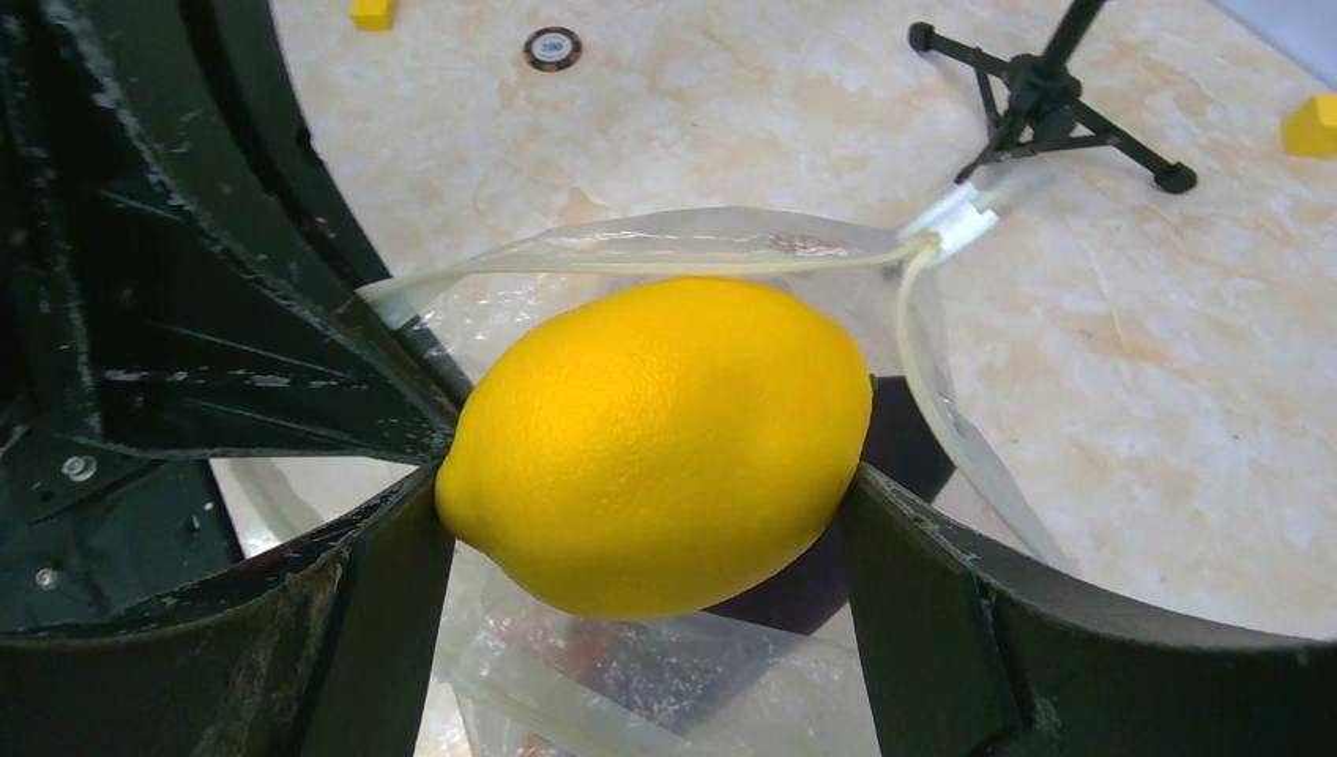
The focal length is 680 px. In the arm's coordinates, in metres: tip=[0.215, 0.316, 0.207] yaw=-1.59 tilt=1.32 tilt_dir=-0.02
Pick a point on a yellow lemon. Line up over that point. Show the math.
Yellow lemon: pixel (655, 442)
Where the gripper would land: (650, 477)
Error right in the picture ≈ 0.001 m
Error up in the picture ≈ -0.006 m, ignoring height (the point only appears above the landing spot because of the viewpoint)
Picture right, in the arm's axes = (cos(yaw), sin(yaw)) = (cos(-1.59), sin(-1.59)) = (-0.019, -1.000)
Picture up, in the arm's axes = (-sin(yaw), cos(yaw)) = (1.000, -0.019)
Move = error right * picture right + error up * picture up = 0.001 * (-0.019, -1.000) + (-0.006) * (1.000, -0.019) = (-0.006, -0.001) m
Target = tip + move = (0.215, 0.316) + (-0.006, -0.001) = (0.209, 0.315) m
Length of the move = sqrt((-0.006)^2 + (-0.001)^2) = 0.006 m
Lined up already (within 0.02 m)? 0.006 < 0.02, so yes
